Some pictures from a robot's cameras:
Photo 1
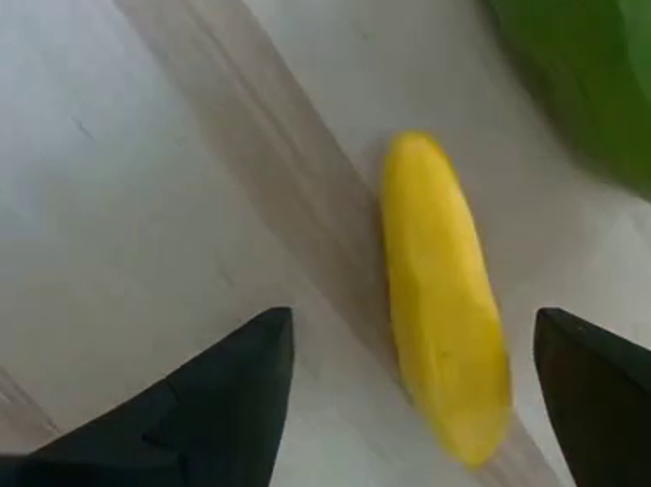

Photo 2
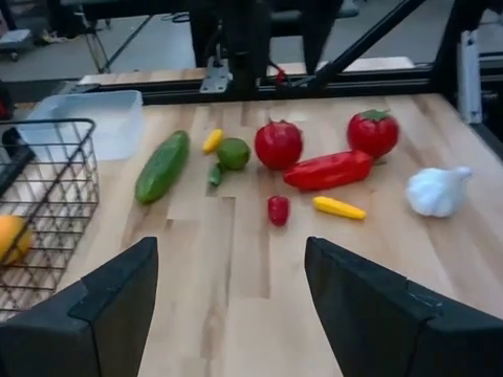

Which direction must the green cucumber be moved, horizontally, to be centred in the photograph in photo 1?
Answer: left
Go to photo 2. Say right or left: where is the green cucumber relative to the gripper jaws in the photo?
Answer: left
